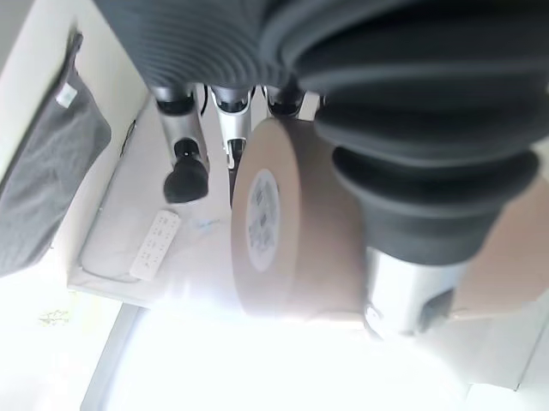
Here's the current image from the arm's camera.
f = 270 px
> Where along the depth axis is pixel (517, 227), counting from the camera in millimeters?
The range from the camera to pixel (517, 227) is 91 millimeters.
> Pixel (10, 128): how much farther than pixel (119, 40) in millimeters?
The distance from the camera to pixel (10, 128) exceeds that to pixel (119, 40) by 189 millimeters.
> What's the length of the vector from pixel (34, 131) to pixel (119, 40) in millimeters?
Pixel (34, 131) and pixel (119, 40) are 327 millimeters apart.
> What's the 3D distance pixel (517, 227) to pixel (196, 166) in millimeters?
The real-world distance between pixel (517, 227) and pixel (196, 166) is approximately 130 millimeters.
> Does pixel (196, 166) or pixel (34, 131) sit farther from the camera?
From the camera's viewpoint, the farther of pixel (196, 166) and pixel (34, 131) is pixel (34, 131).
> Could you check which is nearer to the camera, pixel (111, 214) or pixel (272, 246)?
Of the two, pixel (111, 214) and pixel (272, 246), the one nearest the camera is pixel (272, 246).
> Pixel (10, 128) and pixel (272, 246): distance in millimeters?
Straight-line distance, pixel (10, 128) to pixel (272, 246): 333 millimeters.
